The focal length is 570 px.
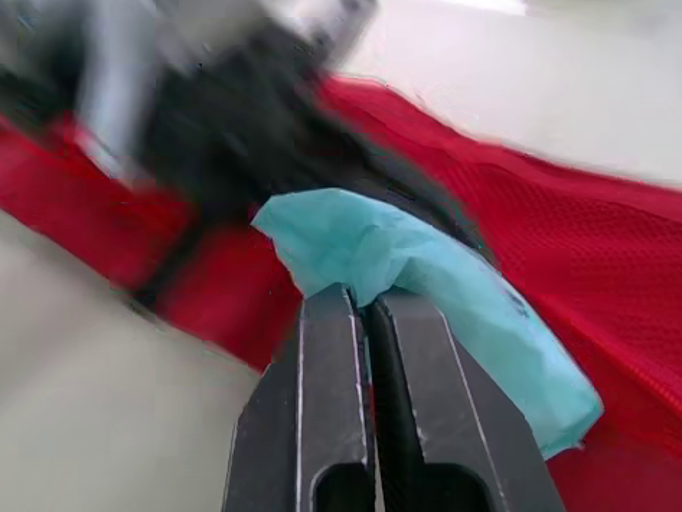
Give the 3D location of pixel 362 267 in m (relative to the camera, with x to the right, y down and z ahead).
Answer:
(0.004, 0.002, 0.099)

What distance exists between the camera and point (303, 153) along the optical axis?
0.576 ft

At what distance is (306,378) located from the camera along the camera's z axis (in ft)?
0.220

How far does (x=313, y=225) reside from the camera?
11.0 cm

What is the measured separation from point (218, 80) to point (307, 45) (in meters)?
0.037

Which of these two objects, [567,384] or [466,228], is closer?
[567,384]

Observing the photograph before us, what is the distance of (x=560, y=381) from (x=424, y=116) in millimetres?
218

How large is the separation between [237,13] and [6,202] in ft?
0.661

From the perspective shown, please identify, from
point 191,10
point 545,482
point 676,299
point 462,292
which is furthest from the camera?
point 676,299

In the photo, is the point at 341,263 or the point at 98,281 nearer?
the point at 341,263

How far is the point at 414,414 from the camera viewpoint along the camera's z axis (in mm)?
63

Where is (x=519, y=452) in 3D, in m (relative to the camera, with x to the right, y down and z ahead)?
(0.019, 0.021, 0.062)

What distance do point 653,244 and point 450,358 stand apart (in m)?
0.203

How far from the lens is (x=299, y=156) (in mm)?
173

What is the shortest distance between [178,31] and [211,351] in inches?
4.78

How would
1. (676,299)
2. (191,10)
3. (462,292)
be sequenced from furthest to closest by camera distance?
1. (676,299)
2. (191,10)
3. (462,292)

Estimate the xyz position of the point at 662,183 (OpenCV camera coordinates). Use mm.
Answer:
(153, -34, 277)

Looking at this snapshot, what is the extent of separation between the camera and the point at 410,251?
9.8cm

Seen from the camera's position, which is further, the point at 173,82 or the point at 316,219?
the point at 173,82

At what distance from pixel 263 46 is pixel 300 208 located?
7.8 cm

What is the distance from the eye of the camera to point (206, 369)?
0.212 meters

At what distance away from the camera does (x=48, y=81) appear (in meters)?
0.165

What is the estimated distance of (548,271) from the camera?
9.03 inches
